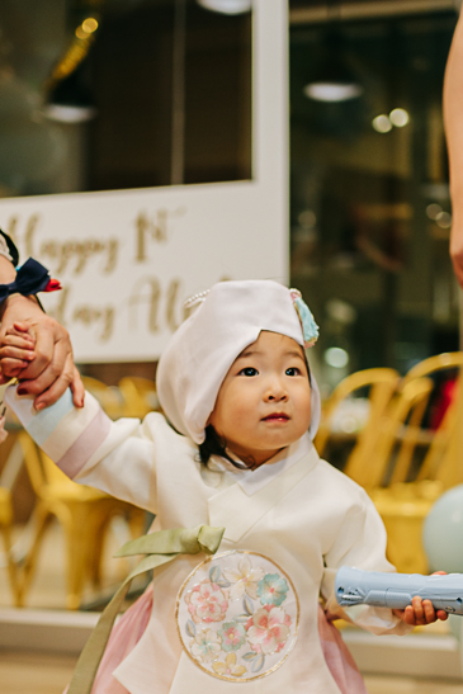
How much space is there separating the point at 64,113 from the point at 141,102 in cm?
115

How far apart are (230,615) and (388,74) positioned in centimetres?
473

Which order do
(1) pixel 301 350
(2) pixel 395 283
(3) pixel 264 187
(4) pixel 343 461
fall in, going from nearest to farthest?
(1) pixel 301 350 < (3) pixel 264 187 < (4) pixel 343 461 < (2) pixel 395 283

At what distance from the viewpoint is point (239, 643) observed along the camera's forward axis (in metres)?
1.08

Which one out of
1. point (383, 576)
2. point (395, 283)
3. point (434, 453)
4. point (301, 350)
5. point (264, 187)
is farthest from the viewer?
point (395, 283)

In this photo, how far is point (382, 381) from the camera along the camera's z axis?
352cm

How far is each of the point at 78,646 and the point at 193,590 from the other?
208 cm

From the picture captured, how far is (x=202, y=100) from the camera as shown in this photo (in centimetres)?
479

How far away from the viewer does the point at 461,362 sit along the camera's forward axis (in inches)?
126

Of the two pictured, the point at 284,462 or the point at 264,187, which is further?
the point at 264,187

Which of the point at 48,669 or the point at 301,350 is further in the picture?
the point at 48,669

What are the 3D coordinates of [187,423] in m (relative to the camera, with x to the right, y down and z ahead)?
(-0.05, 0.09, 1.16)

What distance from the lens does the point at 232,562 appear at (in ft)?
3.64

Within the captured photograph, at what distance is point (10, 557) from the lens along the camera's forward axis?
3431 mm

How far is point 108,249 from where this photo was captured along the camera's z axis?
2923mm

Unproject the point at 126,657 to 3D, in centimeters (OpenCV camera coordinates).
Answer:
(-12, 34, 112)

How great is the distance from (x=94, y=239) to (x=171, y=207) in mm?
250

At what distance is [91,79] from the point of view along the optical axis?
14.8 ft

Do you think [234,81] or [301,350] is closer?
[301,350]

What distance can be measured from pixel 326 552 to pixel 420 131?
468 centimetres

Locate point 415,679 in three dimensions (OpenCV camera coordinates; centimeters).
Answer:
(50, 90, 274)

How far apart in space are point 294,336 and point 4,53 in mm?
2887

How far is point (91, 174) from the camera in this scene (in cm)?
378
